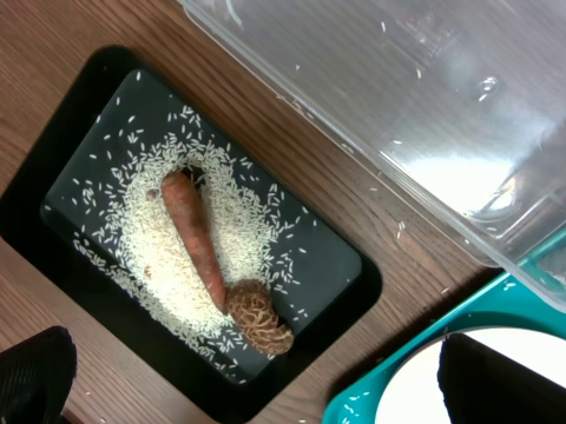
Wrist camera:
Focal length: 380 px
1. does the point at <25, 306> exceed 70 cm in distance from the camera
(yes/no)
No
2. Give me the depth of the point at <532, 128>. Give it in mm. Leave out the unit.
283
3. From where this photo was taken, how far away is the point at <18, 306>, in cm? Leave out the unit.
35
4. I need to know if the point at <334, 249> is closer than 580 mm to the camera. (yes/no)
Yes
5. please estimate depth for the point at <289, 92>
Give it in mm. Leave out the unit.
291
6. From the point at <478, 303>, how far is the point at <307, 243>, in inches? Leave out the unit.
6
